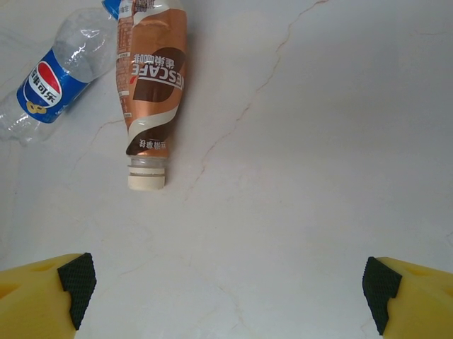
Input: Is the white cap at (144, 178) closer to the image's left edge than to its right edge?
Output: yes
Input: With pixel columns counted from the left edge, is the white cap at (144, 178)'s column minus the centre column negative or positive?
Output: negative
